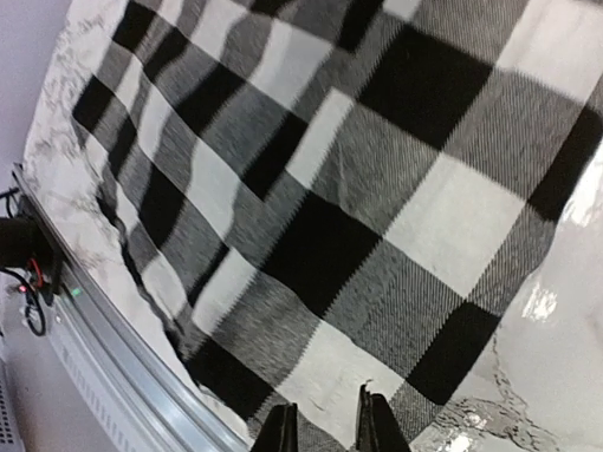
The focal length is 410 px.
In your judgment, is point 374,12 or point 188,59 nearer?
point 374,12

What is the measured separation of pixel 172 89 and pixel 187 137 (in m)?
0.04

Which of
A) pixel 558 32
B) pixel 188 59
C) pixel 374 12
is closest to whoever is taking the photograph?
pixel 558 32

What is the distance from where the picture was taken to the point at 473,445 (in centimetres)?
13.4

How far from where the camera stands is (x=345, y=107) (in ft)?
0.55

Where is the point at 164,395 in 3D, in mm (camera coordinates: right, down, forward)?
(-94, 117, 253)

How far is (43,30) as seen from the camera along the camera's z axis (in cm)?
47.7

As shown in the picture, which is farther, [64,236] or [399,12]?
[64,236]

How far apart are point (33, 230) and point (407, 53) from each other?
45.1 cm

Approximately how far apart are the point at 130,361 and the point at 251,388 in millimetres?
148

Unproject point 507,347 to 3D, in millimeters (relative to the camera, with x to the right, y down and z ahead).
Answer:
(75, 45, 132)

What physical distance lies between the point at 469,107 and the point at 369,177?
48 mm

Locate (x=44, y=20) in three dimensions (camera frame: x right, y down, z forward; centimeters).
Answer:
(-38.8, -30.4, 47.2)

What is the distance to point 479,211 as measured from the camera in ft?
0.43

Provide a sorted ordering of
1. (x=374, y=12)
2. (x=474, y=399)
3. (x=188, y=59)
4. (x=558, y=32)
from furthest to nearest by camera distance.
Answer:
(x=188, y=59) > (x=374, y=12) > (x=474, y=399) > (x=558, y=32)

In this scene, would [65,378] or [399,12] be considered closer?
[399,12]

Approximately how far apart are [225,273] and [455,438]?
0.13 meters

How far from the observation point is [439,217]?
0.14 meters

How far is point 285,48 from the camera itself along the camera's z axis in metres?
0.19

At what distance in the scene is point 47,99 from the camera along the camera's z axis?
1.520ft

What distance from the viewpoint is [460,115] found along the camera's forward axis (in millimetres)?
139

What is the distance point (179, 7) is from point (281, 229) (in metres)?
0.21

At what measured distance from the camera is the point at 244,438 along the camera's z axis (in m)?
0.21
